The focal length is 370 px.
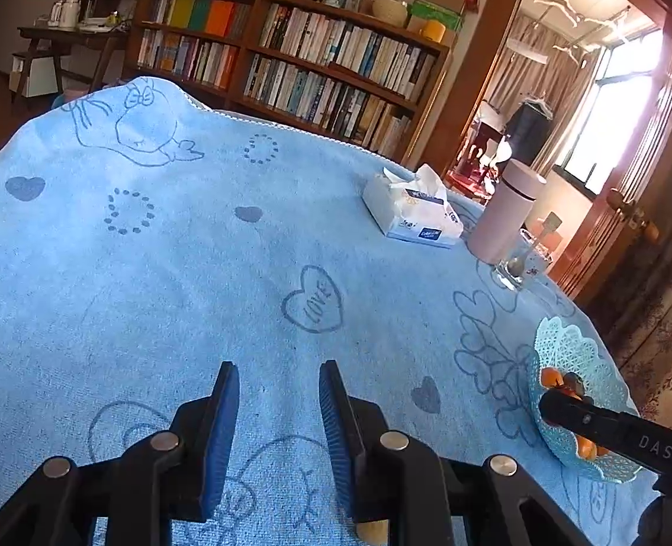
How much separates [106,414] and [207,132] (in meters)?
0.421

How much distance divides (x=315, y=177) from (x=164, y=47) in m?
1.717

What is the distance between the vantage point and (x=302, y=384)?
0.246 m

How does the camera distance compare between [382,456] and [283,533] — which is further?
[283,533]

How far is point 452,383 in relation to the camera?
0.311 metres

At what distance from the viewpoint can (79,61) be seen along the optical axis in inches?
78.16

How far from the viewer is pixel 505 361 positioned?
1.205ft

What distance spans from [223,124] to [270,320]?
1.179 ft

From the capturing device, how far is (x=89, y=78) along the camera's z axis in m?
1.967

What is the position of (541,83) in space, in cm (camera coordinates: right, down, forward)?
(297.8, -258.4, 400.4)

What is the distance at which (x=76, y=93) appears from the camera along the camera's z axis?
185.3cm

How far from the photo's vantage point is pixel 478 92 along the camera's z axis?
1321 mm

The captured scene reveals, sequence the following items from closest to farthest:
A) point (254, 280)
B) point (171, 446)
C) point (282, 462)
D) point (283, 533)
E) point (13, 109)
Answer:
1. point (171, 446)
2. point (283, 533)
3. point (282, 462)
4. point (254, 280)
5. point (13, 109)

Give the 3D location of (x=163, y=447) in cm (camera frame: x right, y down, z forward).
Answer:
(-3.8, 4.0, 6.9)

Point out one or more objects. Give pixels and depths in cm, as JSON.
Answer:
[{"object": "yellow-brown fruit", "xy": [371, 532], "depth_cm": 17.2}, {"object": "basket", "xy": [572, 356], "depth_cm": 39.0}]

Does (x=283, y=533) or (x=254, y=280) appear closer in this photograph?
(x=283, y=533)

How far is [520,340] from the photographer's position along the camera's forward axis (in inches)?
16.34

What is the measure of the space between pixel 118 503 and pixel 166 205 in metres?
0.319
